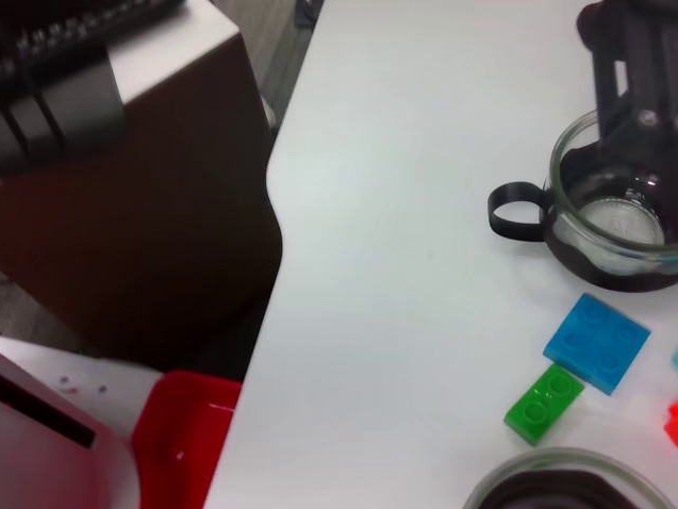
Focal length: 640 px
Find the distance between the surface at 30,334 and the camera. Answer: It's 1184 mm away.
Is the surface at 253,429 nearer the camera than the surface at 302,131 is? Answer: yes
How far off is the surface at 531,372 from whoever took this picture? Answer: Roughly 279 mm.
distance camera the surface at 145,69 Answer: About 713 mm from the camera.
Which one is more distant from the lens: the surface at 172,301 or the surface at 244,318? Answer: Farther: the surface at 244,318
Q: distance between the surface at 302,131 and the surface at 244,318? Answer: Estimated: 798 mm.
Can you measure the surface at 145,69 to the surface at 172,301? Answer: It's about 371 mm.
